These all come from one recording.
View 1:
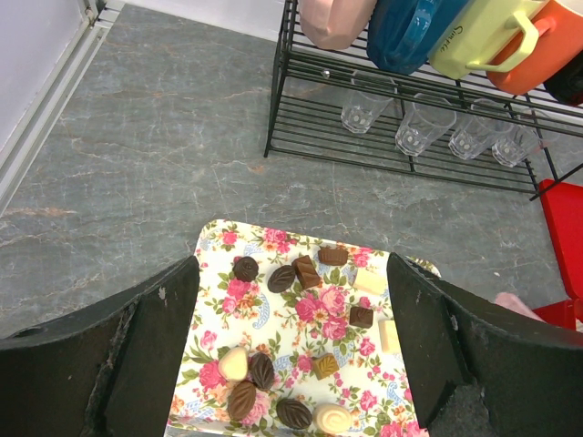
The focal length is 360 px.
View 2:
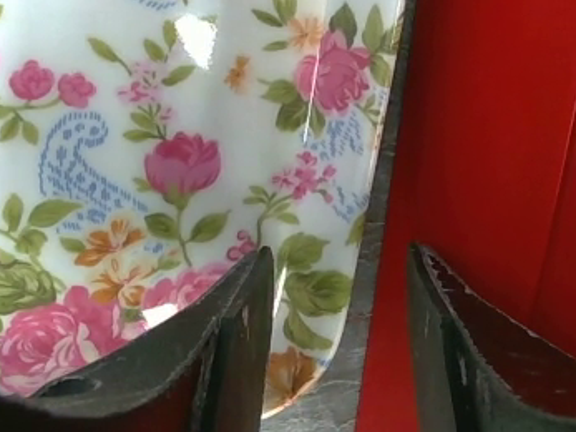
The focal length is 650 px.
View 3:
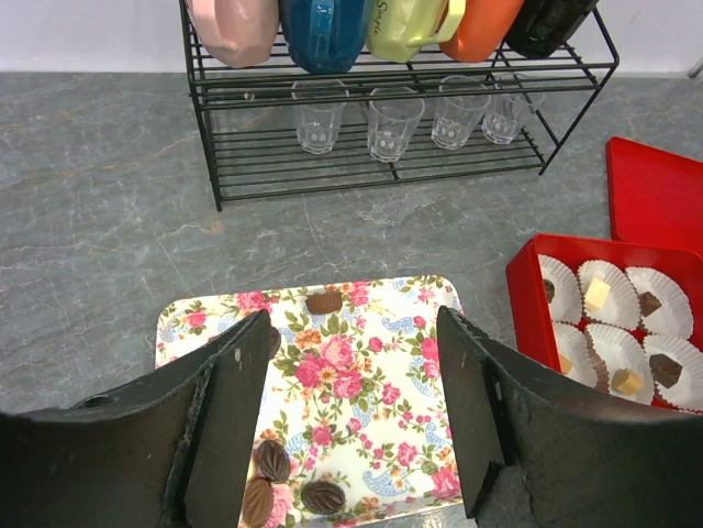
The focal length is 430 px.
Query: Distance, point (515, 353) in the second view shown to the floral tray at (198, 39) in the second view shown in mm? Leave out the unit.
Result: 85
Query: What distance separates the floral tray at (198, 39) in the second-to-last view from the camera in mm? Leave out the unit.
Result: 129
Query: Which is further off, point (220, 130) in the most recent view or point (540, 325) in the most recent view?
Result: point (220, 130) in the most recent view
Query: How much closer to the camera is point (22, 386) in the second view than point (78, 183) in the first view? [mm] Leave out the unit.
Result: 270
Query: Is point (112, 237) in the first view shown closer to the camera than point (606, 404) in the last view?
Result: No
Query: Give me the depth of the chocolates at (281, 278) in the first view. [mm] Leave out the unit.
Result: 399
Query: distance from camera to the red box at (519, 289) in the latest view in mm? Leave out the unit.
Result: 458
